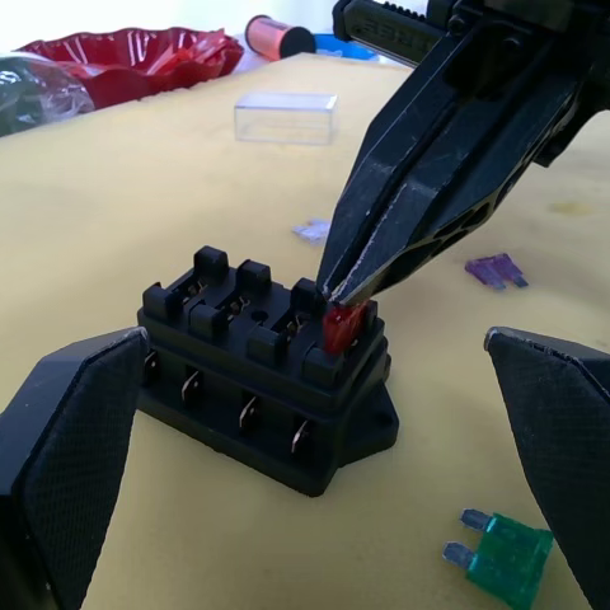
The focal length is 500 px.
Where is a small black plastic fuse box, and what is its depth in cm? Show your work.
Location: (263, 376)
Endpoints: (238, 460), (298, 281)
Size in the image = √((298 − 238)² + (460 − 281)²) = 189 px
True size ≈ 5.1 cm
Distance = focal length × true size / size in the image = 500 × 5.1 / 189 = 13.5 cm
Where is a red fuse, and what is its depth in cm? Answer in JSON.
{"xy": [342, 328], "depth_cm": 12.1}
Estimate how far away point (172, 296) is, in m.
0.144
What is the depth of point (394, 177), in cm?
11.1
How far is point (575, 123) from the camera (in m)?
0.134
